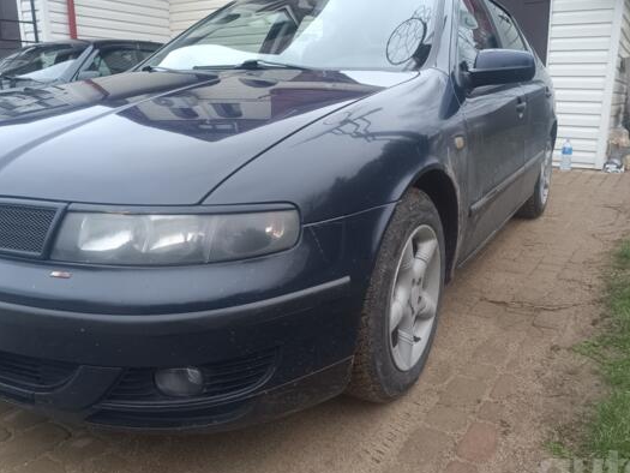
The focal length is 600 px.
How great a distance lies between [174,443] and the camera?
2.02 metres

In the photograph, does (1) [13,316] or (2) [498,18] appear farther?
(2) [498,18]

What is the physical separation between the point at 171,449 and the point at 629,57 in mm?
9611

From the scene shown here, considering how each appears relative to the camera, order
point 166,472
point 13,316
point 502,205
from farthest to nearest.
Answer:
point 502,205
point 166,472
point 13,316

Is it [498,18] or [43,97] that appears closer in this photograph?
[43,97]

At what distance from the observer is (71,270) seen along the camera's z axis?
151cm

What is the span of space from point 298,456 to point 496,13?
2.99 m

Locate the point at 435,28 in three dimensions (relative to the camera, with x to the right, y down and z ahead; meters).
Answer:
(0.53, -0.93, 2.65)

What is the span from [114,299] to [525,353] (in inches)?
71.5

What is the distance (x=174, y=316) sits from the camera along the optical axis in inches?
57.4

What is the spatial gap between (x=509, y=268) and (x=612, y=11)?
16.5 ft

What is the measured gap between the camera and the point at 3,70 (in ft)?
20.9

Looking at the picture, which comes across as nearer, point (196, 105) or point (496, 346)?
point (196, 105)

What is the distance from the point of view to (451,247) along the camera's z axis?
2.53 meters

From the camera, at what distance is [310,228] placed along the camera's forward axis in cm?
162

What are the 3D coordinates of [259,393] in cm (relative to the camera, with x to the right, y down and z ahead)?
(-15, 43, 164)

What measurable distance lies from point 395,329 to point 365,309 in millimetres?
366

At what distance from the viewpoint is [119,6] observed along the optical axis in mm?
10712

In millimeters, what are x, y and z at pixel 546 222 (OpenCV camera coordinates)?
(1894, -113, 4851)

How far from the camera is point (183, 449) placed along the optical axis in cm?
198

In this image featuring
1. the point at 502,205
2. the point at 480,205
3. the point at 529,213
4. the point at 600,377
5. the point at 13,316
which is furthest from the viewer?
the point at 529,213

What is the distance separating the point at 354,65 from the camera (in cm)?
256

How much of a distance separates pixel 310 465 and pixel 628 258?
8.89 feet
